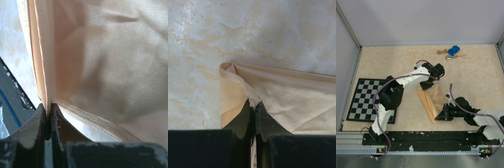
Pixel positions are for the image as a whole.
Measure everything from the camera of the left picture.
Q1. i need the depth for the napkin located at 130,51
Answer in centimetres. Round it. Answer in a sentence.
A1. From where the picture was taken, the napkin located at 130,51 is about 12 cm away.

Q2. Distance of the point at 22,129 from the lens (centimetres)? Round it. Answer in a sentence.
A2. The depth of the point at 22,129 is 8 cm.

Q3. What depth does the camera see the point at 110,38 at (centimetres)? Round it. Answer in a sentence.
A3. The estimated depth of the point at 110,38 from the camera is 13 cm.

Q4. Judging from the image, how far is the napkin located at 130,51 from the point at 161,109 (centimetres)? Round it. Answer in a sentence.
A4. From the napkin located at 130,51 to the point at 161,109 it is 4 cm.

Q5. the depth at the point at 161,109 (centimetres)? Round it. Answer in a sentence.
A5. The point at 161,109 lies at roughly 11 cm from the camera.

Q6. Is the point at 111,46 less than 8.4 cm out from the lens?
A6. No

